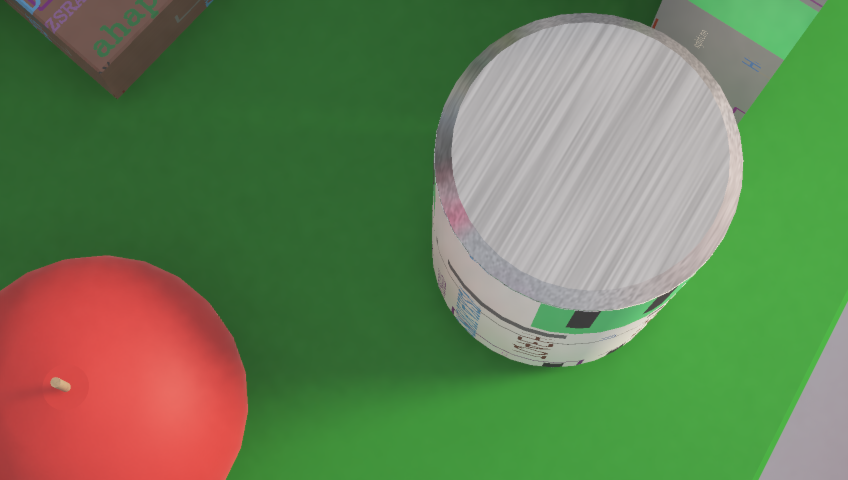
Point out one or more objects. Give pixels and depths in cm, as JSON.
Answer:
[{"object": "can", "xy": [578, 185], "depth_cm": 33.6}]

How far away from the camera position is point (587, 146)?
0.338 meters

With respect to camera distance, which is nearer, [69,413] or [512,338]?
[69,413]

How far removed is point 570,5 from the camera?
463 mm

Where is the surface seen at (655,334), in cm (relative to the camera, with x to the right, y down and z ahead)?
(7.1, 2.9, 44.0)

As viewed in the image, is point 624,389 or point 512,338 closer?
point 512,338

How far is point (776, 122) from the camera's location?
1.491ft

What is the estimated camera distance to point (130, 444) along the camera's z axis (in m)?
0.362

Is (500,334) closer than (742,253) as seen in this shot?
Yes

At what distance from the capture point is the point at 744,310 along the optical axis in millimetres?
441

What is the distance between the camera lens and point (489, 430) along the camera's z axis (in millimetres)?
433

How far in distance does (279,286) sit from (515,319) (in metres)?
0.101

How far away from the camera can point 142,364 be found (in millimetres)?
365

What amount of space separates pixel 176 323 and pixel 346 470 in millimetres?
84

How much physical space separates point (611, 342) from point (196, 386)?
0.115 metres

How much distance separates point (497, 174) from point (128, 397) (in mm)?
111

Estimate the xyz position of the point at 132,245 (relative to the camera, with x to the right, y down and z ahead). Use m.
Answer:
(-0.091, 0.002, 0.446)

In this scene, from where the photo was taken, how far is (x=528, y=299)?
33.7 centimetres
